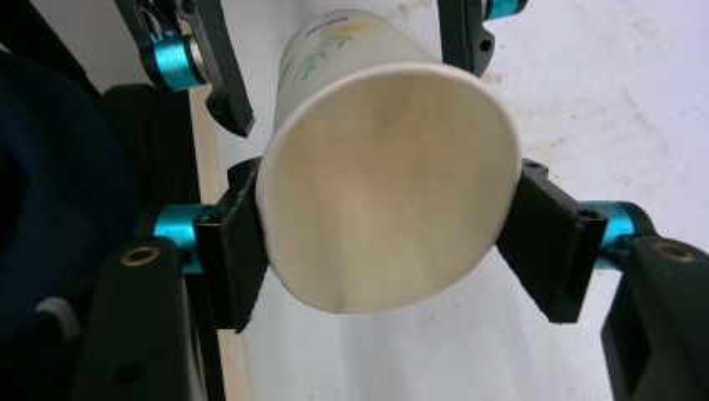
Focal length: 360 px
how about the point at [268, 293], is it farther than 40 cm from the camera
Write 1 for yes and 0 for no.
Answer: 0
